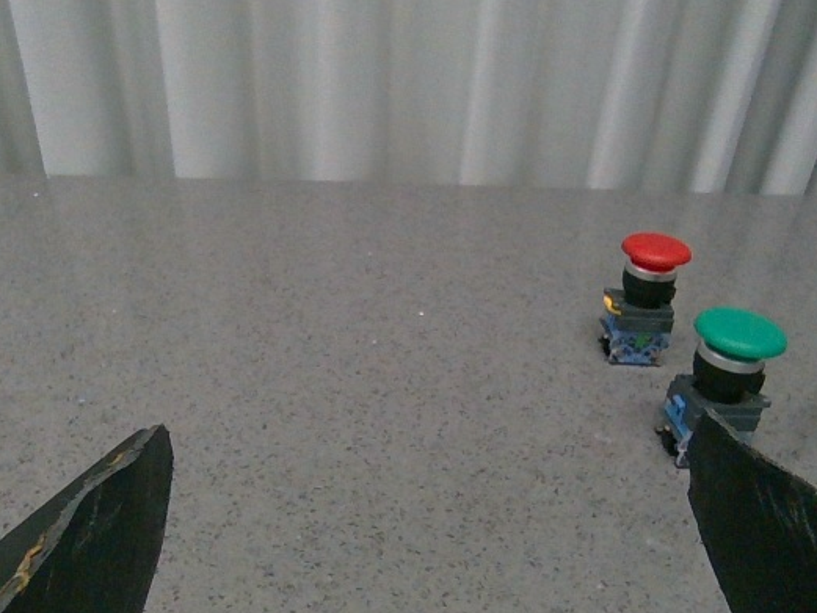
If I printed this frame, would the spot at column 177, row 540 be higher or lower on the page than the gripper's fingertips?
In the frame, the spot at column 177, row 540 appears lower than the gripper's fingertips.
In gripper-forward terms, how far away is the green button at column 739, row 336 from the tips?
The forward distance from the fingertips along the gripper's axis to the green button at column 739, row 336 is 152 mm.
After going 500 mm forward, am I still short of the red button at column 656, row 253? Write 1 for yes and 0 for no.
0
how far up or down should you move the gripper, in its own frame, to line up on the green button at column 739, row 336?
The gripper's vertical error to the green button at column 739, row 336, expressed in its own frame, is 77 mm down.
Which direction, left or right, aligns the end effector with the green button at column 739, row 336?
With the gripper as reference, the green button at column 739, row 336 sits to the right.
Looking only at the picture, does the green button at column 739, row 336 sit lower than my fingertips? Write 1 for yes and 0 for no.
0.
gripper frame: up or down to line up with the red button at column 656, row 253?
In the end effector's frame, pointing straight at the red button at column 656, row 253 requires the gripper to move down.
